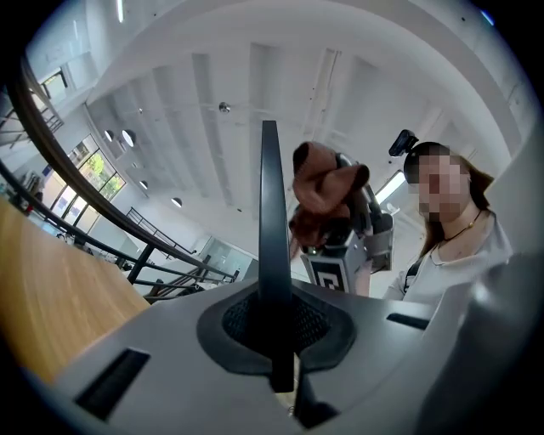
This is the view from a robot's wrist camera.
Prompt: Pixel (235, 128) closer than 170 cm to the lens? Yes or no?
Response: no

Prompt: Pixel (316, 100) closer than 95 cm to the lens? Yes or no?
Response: no

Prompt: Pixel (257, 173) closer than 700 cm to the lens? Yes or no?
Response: yes

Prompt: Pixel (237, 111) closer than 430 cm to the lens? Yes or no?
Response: yes

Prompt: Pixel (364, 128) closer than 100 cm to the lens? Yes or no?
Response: no

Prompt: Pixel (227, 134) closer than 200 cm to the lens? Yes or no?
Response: no

